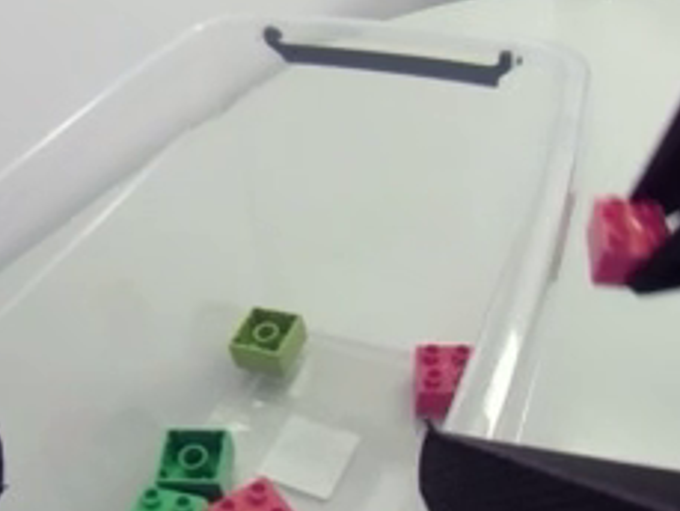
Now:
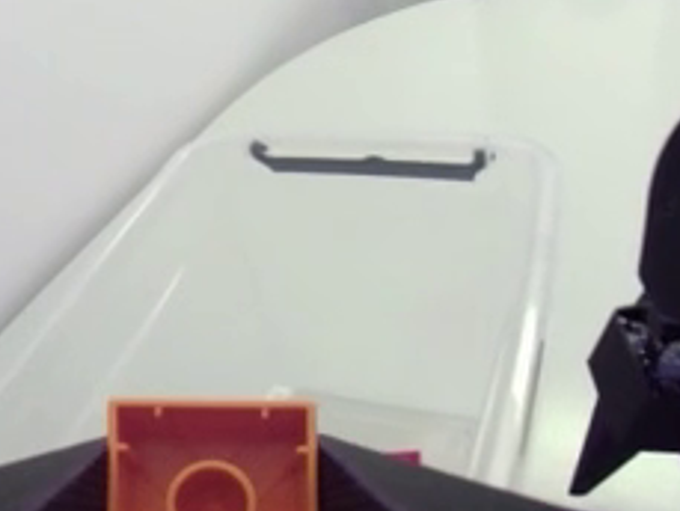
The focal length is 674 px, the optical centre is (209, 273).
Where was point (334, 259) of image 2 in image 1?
[347, 183]
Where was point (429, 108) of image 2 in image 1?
hidden
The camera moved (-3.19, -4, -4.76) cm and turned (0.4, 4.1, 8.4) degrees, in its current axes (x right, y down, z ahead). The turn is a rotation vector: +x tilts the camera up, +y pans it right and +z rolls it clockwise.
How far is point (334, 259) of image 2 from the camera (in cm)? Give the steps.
Same point in image 1: (347, 183)
Lens distortion: small
Without the rotation = (347, 183) rotated by (-0.4, -4.1, -8.4) degrees = (283, 173)
Disparity in y = 173 - 259 = -86 px
Pixels from centre = 173 - 273 = -100 px
Depth = (focal length * move down - pixels from centre * move ahead) / disparity = (674 * (-4) - (-100) * (-4.76)) / (-86) = (-2696 - 476) / (-86) = -3172 / (-86) = 36.9 cm
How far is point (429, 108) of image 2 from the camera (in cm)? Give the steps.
Same point in image 1: hidden, so can't triangulate
Depth by eye: about 64.9 cm
